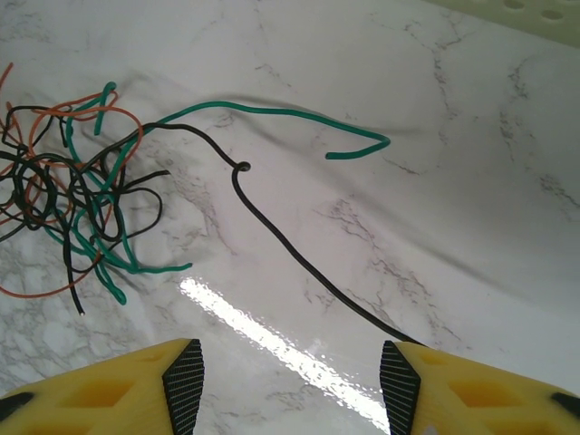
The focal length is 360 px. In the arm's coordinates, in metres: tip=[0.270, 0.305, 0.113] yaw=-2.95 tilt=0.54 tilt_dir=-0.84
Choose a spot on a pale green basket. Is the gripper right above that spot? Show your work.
Pale green basket: at (553, 20)
Spot straight below the gripper: (349, 288)
Gap right in the picture ≈ 0.086 m
Gap up in the picture ≈ 0.116 m
Picture right, in the arm's axes = (cos(yaw), sin(yaw)) = (cos(-2.95), sin(-2.95)) = (-0.982, -0.190)
Picture up, in the arm's axes = (-sin(yaw), cos(yaw)) = (0.190, -0.982)
Move = gap right · picture right + gap up · picture up = 0.086 · (-0.982, -0.190) + 0.116 · (0.190, -0.982) = (-0.062, -0.130) m
New position = tip + move = (0.270, 0.305) + (-0.062, -0.130) = (0.208, 0.175) m
Distance to move = √((-0.062)² + (-0.130)²) = 0.144 m
Lined up (within 0.02 m)? 0.144 ≥ 0.02, so no
